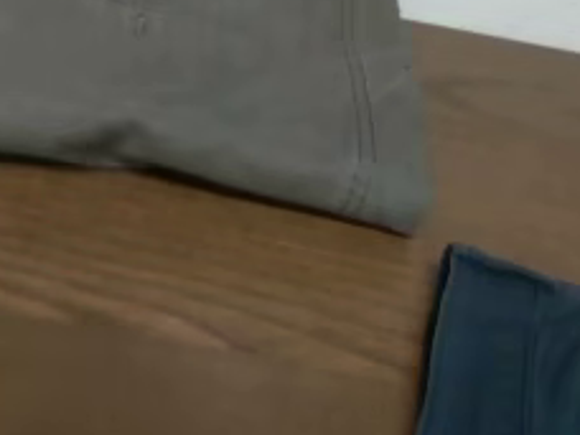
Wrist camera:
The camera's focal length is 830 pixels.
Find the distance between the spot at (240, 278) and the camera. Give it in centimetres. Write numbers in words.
thirty-six centimetres

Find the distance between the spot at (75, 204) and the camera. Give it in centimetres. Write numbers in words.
thirty-eight centimetres

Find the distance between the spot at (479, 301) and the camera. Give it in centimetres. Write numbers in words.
thirty-five centimetres

